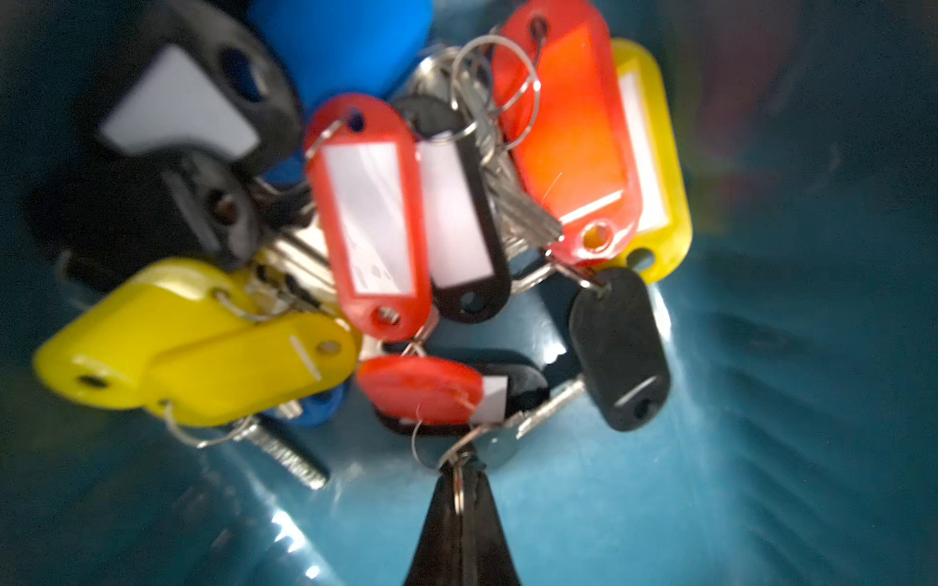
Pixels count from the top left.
If I push the black tag seen at (613, 330) from its left side, will it move away from the centre or toward the centre of the photo?
Answer:
Away from the centre.
If this image were projected onto a thin translucent screen, which side of the black tag seen at (613, 330) would the red tag seen at (363, 167) seem to be on, left or right, to someone standing beside the projector?
Answer:
Left.
